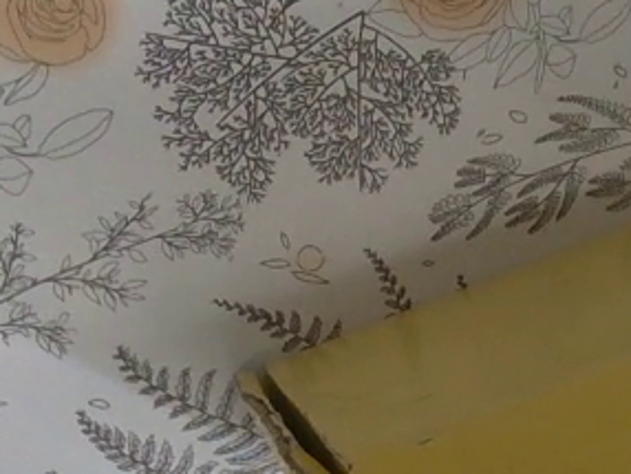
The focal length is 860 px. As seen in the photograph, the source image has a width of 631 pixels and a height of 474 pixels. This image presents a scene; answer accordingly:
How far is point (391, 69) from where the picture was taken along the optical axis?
0.788 feet

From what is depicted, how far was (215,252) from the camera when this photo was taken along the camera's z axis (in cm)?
23.3

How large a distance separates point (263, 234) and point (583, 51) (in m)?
0.106

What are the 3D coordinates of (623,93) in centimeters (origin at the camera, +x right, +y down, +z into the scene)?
(9.0, -4.2, 25.1)

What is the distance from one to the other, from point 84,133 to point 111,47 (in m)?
0.023

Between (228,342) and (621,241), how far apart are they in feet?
0.374

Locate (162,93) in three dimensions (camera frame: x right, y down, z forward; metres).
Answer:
(-0.039, -0.036, 0.231)

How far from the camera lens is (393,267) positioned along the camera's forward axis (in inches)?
9.50

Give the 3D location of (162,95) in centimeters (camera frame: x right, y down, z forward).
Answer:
(-3.9, -3.6, 23.1)

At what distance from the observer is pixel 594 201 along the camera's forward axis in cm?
25.0

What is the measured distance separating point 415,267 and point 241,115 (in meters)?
0.063

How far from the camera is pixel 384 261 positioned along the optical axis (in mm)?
241

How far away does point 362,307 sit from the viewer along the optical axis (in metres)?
0.240

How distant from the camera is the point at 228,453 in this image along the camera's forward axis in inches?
9.25

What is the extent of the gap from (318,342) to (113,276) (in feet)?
0.189

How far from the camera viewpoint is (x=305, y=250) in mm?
237

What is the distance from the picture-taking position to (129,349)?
0.230m

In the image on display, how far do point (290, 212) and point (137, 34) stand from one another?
2.35 inches
